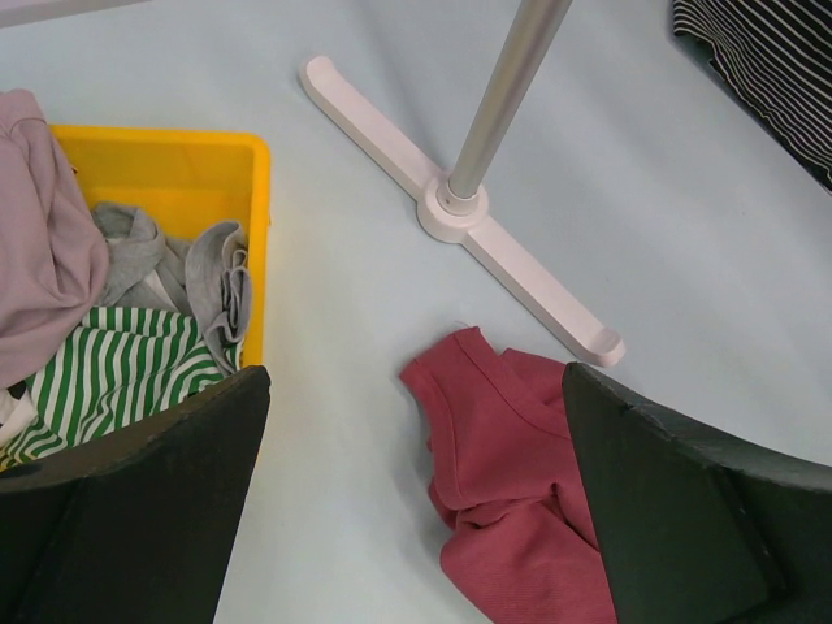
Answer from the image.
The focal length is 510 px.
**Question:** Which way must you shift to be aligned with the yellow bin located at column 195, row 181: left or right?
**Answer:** I'm going with left.

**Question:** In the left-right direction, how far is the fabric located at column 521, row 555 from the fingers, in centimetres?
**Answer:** About 6.7 centimetres right.

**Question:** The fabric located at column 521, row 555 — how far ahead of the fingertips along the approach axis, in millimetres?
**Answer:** Close to 6 millimetres.

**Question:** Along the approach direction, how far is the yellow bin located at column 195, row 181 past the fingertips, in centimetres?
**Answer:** Looks like 26.2 centimetres.

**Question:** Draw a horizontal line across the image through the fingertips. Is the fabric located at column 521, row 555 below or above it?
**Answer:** The fabric located at column 521, row 555 appears below the fingertips in the image.

